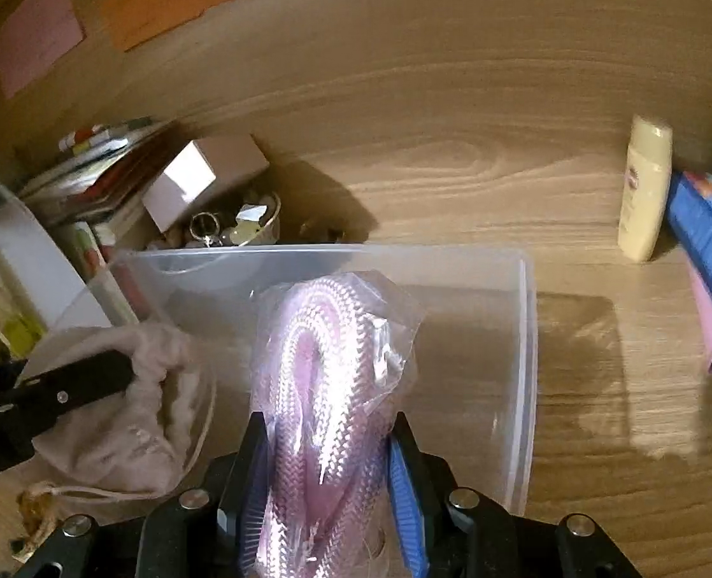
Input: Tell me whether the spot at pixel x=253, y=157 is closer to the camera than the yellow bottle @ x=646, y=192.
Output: no
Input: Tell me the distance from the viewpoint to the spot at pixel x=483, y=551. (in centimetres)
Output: 5.8 centimetres
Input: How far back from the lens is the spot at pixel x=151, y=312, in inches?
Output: 10.5 inches
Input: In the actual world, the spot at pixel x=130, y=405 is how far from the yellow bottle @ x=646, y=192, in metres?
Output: 0.318 metres
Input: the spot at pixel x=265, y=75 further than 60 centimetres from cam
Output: no
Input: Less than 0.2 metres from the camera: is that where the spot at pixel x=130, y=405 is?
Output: yes
